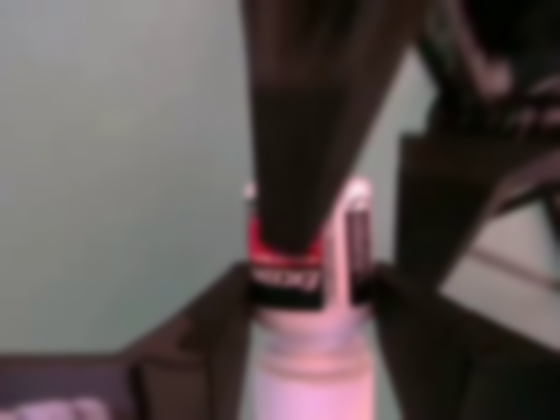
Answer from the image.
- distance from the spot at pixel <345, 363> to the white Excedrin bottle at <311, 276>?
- The distance separating the spot at pixel <345, 363> and the white Excedrin bottle at <311, 276> is roughly 2.5 cm.
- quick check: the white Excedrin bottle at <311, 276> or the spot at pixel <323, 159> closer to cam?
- Comparing the white Excedrin bottle at <311, 276> with the spot at pixel <323, 159>, the nearer to the camera is the spot at pixel <323, 159>.
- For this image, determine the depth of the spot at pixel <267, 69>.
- In camera coordinates, the spot at pixel <267, 69> has a depth of 7.1 cm.
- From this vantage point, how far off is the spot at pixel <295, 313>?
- The spot at pixel <295, 313> appears at a camera distance of 8.9 cm.
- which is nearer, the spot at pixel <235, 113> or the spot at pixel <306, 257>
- When the spot at pixel <235, 113> and the spot at pixel <306, 257> are compared by distance to the camera, the closer is the spot at pixel <306, 257>.
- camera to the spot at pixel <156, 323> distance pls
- Relative to the camera, the spot at pixel <156, 323> sits at a depth of 16.6 cm.
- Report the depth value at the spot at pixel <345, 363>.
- The spot at pixel <345, 363> appears at a camera distance of 9.3 cm.
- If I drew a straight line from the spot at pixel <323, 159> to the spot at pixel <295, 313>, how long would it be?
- The direct distance between the spot at pixel <323, 159> and the spot at pixel <295, 313> works out to 4.1 cm.
